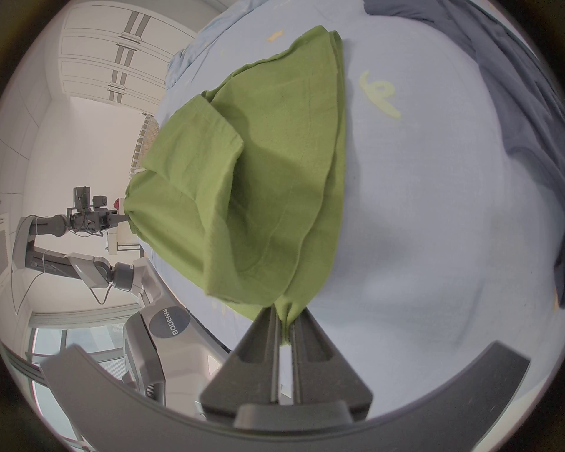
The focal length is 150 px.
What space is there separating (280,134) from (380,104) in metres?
0.07

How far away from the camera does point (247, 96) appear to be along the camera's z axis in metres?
0.12

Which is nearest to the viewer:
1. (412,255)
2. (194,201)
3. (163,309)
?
(412,255)

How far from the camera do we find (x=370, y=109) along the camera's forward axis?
0.08 metres

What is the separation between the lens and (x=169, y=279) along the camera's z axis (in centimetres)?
24.6

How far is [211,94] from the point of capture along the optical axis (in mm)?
154

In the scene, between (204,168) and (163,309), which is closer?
(204,168)

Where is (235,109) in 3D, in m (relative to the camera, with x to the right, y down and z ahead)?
(-0.049, -0.122, 0.132)

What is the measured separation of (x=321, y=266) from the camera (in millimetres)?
91

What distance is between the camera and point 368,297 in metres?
0.07

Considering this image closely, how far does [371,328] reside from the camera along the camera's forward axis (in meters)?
0.07

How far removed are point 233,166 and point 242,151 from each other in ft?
0.05

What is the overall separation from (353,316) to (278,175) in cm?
10.5

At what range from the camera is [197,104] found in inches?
5.43

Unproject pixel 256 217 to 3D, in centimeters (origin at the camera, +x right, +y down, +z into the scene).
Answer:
(-2.0, -0.7, 11.6)

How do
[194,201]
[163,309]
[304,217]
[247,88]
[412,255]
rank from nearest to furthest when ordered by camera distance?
[412,255] → [304,217] → [247,88] → [194,201] → [163,309]

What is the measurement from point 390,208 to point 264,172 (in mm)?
89

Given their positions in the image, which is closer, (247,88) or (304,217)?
(304,217)

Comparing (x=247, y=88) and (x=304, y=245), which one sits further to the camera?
(x=247, y=88)

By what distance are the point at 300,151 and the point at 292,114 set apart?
3.3 cm

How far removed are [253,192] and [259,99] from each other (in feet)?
0.29

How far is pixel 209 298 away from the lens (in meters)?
0.16

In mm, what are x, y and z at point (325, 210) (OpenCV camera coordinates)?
(26, -9, 91)
